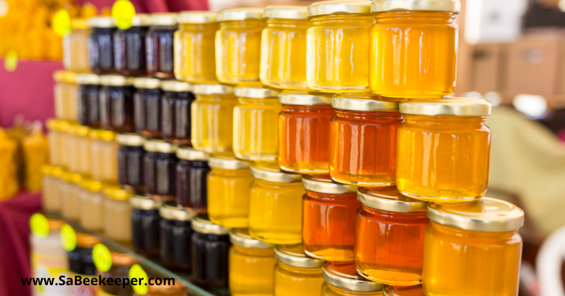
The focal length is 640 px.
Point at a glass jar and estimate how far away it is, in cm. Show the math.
Position in the image: (443, 149)
Opposite edges: (437, 201), (450, 98)
Span in pixels = √((450 - 437)² + (201 - 98)²) = 104 px
Actual span ≈ 7.5 cm
Depth = focal length × actual span / span in pixels = 640 × 7.5 / 104 = 46.2 cm
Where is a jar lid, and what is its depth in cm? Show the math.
Position in the image: (478, 216)
Opposite edges: (427, 213), (522, 217)
Span in pixels = √((522 - 427)² + (217 - 213)²) = 95 px
Actual span ≈ 6.8 cm
Depth = focal length × actual span / span in pixels = 640 × 6.8 / 95 = 45.8 cm
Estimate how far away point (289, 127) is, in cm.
56.5
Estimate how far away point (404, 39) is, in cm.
47.6
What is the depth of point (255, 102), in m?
0.619
